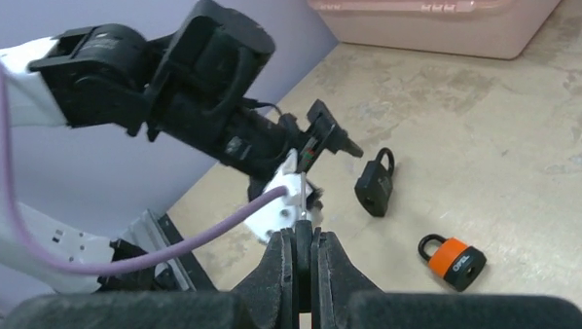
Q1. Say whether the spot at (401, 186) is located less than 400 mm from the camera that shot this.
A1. Nope.

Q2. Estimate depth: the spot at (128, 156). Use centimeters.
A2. About 79.6 cm.

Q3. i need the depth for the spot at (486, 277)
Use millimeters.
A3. About 417 mm.

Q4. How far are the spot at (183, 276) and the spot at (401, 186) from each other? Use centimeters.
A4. About 36.4 cm.

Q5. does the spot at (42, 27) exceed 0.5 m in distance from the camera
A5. Yep.

